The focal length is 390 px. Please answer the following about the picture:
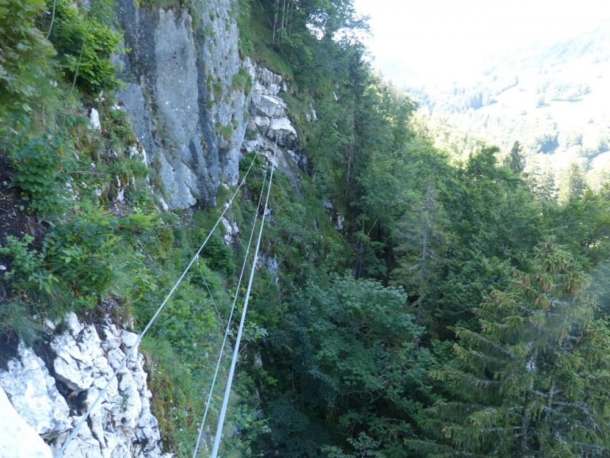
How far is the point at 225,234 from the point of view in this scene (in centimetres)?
1248

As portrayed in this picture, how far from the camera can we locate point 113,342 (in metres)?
3.86

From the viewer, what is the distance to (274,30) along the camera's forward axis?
20.7 metres

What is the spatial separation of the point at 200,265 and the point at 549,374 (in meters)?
8.40

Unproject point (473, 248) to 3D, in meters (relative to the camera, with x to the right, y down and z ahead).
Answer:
(7.35, 0.86, 16.97)

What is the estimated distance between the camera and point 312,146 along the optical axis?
20812 millimetres

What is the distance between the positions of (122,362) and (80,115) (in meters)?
4.34

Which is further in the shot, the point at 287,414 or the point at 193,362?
the point at 287,414

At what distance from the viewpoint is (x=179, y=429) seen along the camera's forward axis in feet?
14.7

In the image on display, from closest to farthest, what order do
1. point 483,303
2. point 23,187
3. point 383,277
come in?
1. point 23,187
2. point 483,303
3. point 383,277

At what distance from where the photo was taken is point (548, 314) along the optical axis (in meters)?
8.53

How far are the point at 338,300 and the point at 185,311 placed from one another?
25.5 feet

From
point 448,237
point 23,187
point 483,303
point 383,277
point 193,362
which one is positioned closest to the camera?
point 23,187

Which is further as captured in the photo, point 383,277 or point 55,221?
point 383,277

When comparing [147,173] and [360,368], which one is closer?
[147,173]

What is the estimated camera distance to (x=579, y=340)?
8.47 m

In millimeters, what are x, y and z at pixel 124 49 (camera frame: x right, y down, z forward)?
(-3203, -3181, 6918)

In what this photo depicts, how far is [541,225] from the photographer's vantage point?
16.6 m

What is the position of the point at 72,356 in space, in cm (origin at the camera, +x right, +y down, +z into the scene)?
(-197, 108, 330)

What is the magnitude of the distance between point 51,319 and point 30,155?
1589 mm

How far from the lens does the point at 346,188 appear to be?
22.8 metres

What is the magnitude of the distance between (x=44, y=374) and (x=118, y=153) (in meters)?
4.64

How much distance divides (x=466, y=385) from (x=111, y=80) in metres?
9.69
